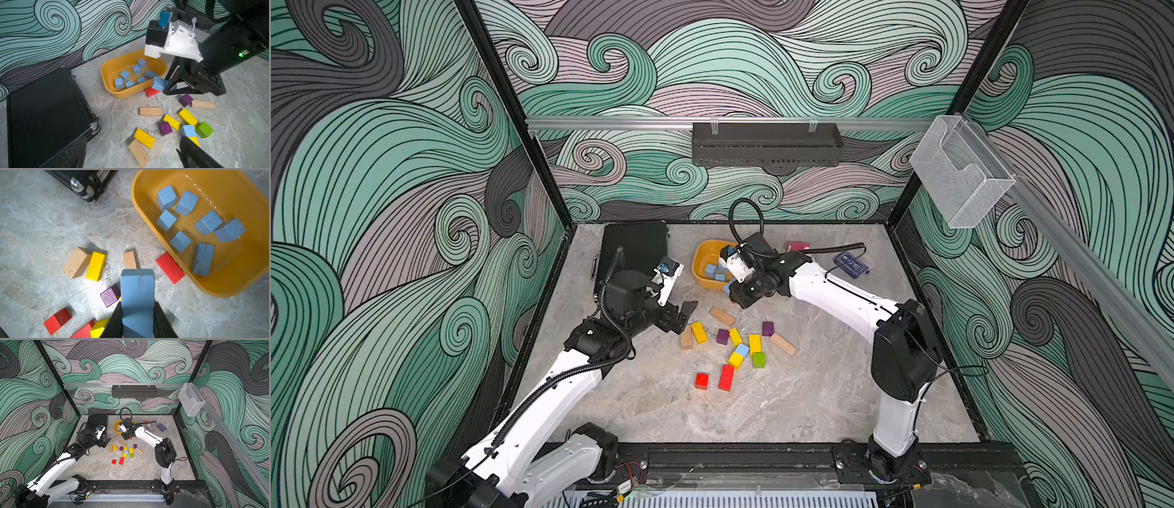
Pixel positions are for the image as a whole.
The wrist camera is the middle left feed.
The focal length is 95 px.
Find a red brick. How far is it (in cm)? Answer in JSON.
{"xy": [169, 268], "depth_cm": 20.1}
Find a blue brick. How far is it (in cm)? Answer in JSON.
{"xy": [137, 293], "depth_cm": 7.5}
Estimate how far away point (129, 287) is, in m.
0.075
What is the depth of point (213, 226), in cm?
18.0
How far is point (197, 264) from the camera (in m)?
0.195
